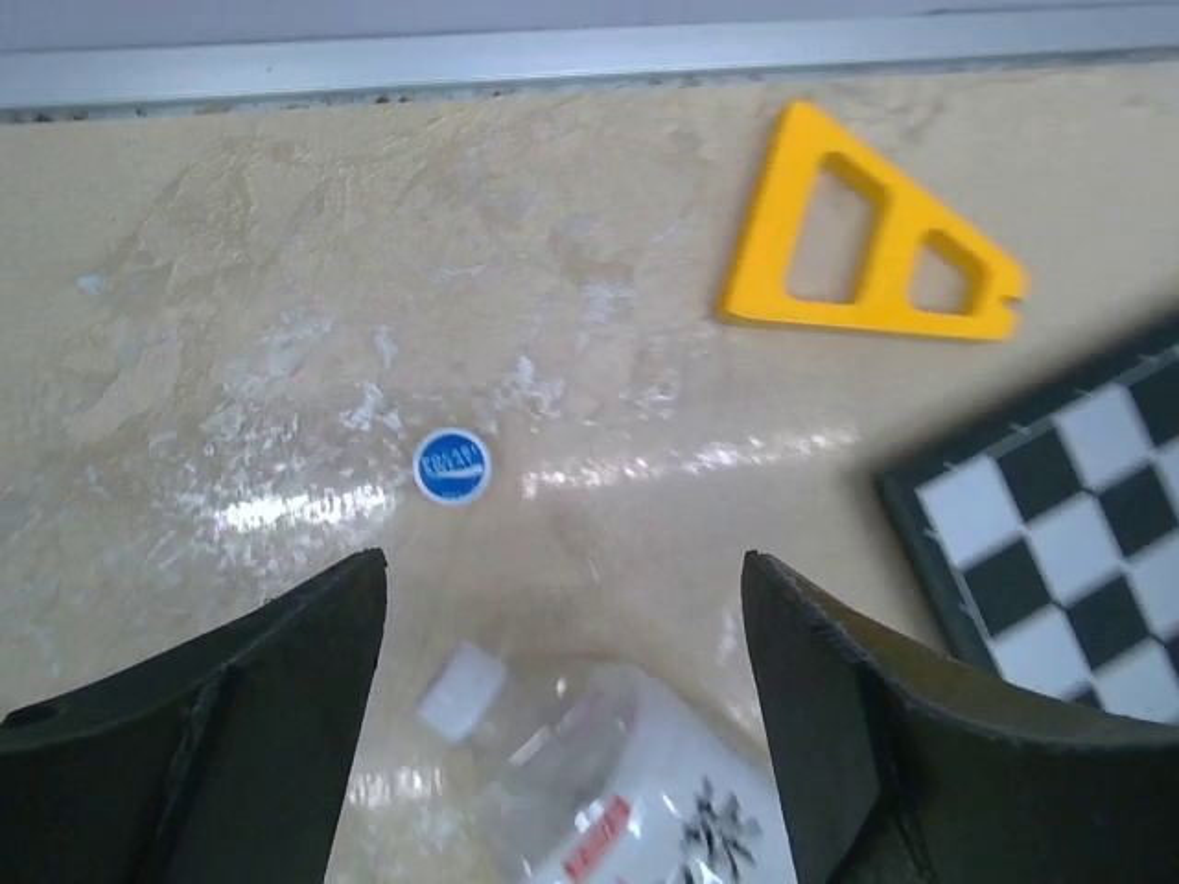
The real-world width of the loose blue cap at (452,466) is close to 2.8 cm.
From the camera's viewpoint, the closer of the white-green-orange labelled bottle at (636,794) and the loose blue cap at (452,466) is the white-green-orange labelled bottle.
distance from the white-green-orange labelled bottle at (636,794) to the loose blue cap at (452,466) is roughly 12.9 cm
